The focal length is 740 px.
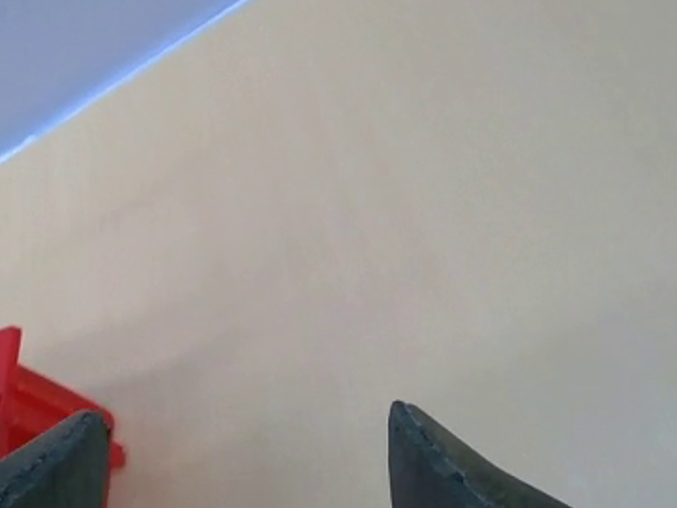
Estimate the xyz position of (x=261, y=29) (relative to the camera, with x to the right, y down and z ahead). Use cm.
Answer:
(-4.6, -13.2, 45.0)

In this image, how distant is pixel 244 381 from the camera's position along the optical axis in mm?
322

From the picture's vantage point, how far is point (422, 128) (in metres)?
0.355

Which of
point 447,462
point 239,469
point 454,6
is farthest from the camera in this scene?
point 454,6

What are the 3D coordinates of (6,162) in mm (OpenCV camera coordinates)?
(-229, -64, 502)

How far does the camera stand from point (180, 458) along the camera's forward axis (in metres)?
0.314

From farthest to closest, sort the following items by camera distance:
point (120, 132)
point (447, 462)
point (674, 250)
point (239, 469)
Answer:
point (120, 132) → point (239, 469) → point (674, 250) → point (447, 462)

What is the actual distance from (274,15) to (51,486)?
387mm

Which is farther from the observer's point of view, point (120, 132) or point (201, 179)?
point (120, 132)

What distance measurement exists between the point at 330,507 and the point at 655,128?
0.633ft

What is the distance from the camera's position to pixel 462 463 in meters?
0.110

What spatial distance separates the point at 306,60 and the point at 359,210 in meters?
0.114

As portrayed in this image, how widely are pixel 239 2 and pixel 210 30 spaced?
25 mm

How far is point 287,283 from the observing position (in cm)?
34.0

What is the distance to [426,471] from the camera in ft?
0.372

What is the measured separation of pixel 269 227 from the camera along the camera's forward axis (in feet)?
1.194

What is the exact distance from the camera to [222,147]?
41.0cm

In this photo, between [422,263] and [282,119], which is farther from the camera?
[282,119]

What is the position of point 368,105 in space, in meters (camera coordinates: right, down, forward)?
(0.014, -0.072, 0.378)

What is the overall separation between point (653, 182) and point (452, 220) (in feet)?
0.251

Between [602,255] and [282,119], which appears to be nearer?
[602,255]

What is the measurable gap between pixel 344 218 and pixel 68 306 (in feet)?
0.543

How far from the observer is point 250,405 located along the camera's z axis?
0.314 meters
